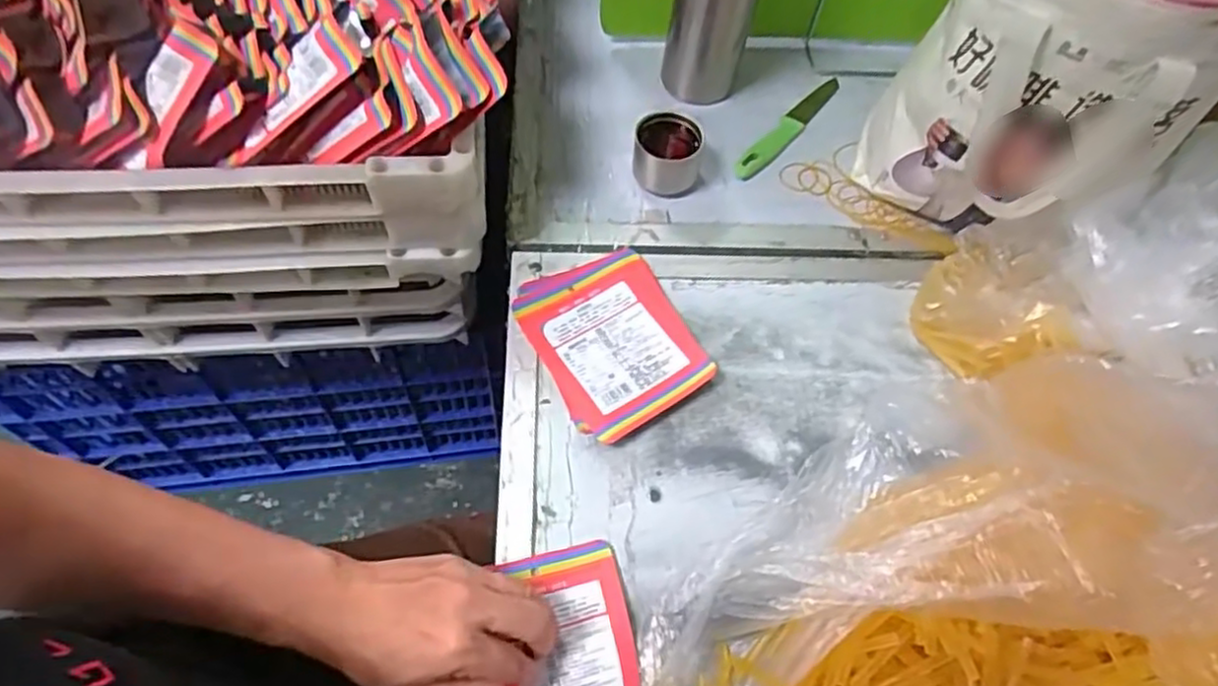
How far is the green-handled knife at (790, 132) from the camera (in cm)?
72.0
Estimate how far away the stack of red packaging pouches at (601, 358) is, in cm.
57.9
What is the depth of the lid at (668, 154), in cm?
65.8
